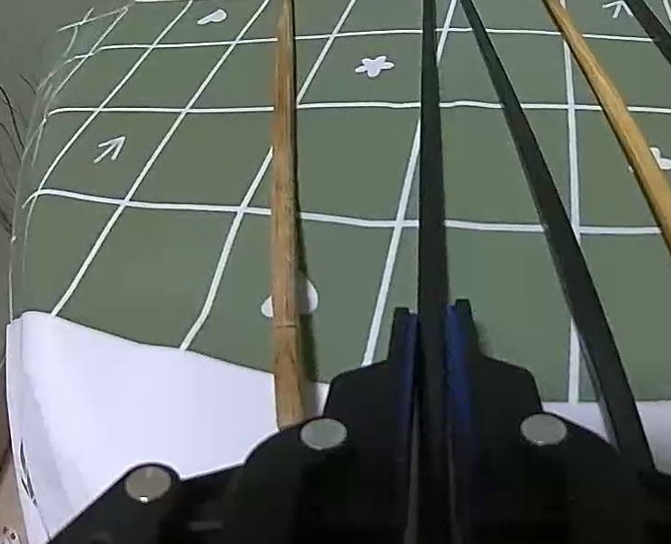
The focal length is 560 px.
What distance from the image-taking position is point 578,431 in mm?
76

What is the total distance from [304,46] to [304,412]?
0.159 meters

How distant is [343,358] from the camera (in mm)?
132

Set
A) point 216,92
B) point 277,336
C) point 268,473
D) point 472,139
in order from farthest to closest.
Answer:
point 216,92
point 472,139
point 277,336
point 268,473

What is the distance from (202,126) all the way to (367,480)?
0.519ft

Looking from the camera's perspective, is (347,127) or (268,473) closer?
(268,473)

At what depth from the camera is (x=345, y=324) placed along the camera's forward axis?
0.138 meters

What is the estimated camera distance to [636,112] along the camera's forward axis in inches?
6.11

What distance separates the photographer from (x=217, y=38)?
244mm

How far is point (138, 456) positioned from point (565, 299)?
109mm

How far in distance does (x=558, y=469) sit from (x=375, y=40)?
187 millimetres

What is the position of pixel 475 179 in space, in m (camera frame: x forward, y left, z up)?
(0.155, -0.040, 0.026)

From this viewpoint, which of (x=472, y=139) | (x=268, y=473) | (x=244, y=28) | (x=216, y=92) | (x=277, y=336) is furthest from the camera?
(x=244, y=28)

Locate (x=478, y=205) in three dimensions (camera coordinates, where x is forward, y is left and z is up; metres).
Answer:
(0.149, -0.039, 0.018)

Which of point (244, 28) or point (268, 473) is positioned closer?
point (268, 473)

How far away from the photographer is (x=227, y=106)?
205 millimetres

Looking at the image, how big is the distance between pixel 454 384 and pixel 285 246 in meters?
0.074

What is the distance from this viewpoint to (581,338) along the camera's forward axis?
0.390 ft

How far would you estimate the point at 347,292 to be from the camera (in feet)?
0.471

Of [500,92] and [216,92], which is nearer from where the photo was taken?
[500,92]

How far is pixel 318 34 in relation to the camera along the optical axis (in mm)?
226

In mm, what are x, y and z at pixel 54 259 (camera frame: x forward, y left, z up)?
(174, 96, 1)

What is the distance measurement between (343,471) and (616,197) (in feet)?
0.357
